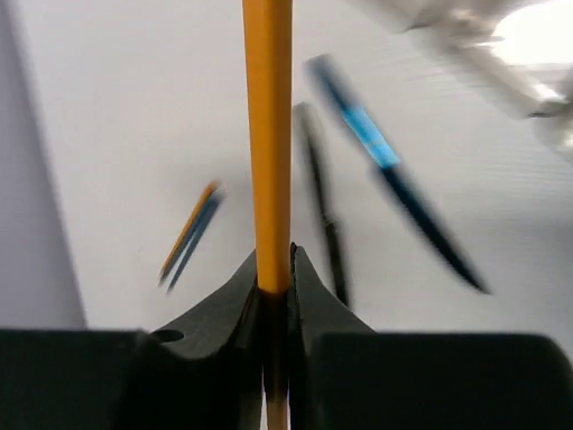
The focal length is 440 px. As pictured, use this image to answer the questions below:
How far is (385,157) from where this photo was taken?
12.86 inches

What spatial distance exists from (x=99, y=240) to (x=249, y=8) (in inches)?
27.31

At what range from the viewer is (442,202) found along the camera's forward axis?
30.5 centimetres

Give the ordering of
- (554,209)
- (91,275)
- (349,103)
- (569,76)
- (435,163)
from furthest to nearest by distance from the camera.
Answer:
1. (91,275)
2. (349,103)
3. (435,163)
4. (554,209)
5. (569,76)

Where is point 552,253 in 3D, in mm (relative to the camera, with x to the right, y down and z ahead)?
(164, 24, 265)

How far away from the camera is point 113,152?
59.6 cm

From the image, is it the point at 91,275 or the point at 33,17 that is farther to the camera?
the point at 91,275

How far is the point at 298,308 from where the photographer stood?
9.2 centimetres

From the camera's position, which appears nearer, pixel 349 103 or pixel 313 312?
pixel 313 312

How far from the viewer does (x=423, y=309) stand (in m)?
0.336

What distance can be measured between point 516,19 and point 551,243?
0.135 m

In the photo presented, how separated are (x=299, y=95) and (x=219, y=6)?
124 millimetres

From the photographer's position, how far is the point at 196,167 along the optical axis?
0.483 m

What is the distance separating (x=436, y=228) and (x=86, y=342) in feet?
0.997

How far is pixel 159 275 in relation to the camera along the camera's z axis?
596 millimetres

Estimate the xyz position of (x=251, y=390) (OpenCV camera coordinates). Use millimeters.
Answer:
(-7, 34, 86)

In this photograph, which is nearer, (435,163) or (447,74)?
(447,74)

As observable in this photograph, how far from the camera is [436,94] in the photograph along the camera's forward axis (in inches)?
11.39

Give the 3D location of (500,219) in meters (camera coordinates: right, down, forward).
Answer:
(0.140, 0.003, 0.281)

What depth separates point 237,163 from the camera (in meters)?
0.438

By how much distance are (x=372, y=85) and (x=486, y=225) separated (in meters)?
0.127

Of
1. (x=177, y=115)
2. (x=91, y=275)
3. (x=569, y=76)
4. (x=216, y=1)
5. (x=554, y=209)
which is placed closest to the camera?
(x=569, y=76)

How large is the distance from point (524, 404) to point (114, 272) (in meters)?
0.718
